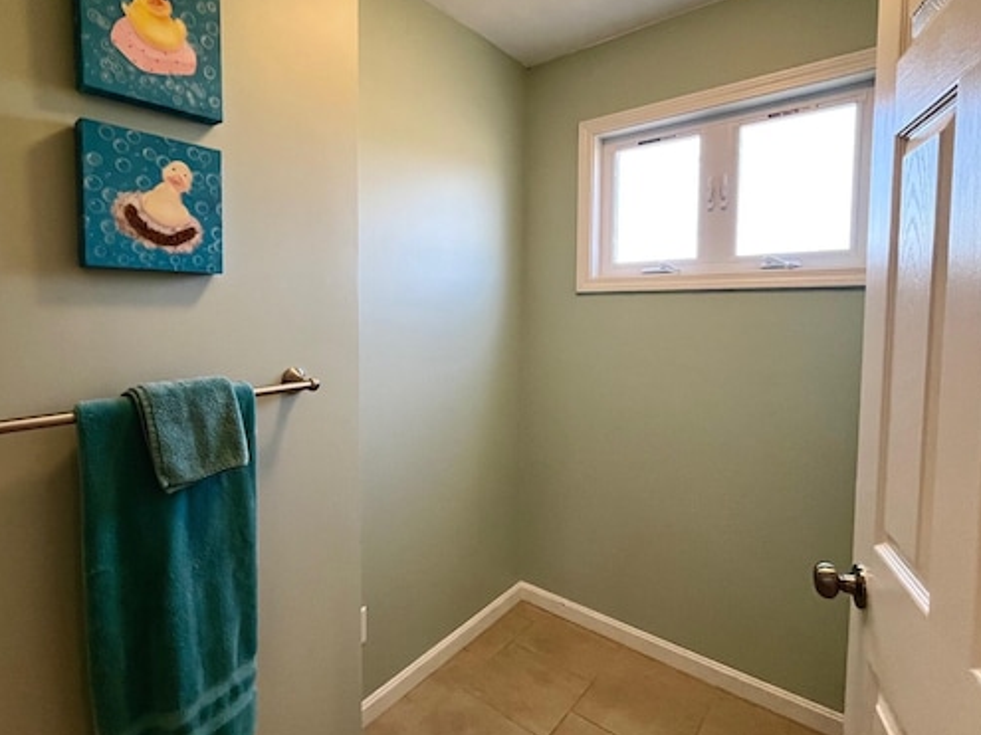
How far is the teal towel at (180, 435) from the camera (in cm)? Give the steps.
Endpoints: (150, 382), (187, 487)
True size ≈ 18.5 cm
Apparent size = sqrt((187 - 150)^2 + (487 - 382)^2) = 111 px
Focal length ≈ 490 px
Depth = focal length * true size / apparent size = 490 * 18.5 / 111 = 81.7 cm
